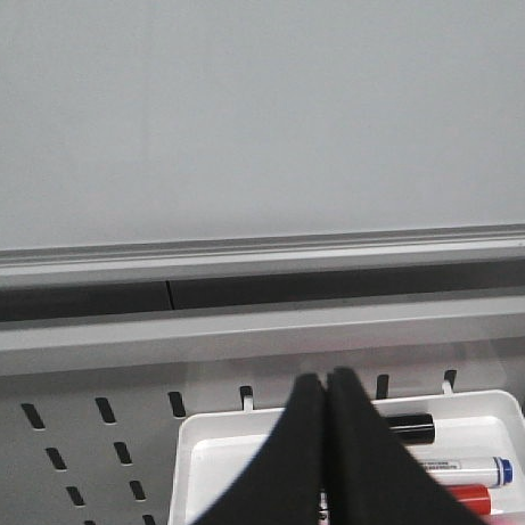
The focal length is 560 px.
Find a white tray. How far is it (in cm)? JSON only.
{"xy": [205, 437], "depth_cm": 35.8}
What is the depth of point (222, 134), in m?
0.249
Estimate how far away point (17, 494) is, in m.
0.373
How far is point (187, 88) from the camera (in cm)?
23.5
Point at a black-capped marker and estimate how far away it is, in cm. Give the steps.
Pixel: (415, 428)
Opposite edges: (409, 415), (411, 444)
Span in pixels = sqrt((411 - 409)**2 + (444 - 415)**2) = 29 px
Actual span ~ 1.8 cm
Distance from the camera = focal length * actual span / span in pixels = 560 * 1.8 / 29 = 34.8 cm
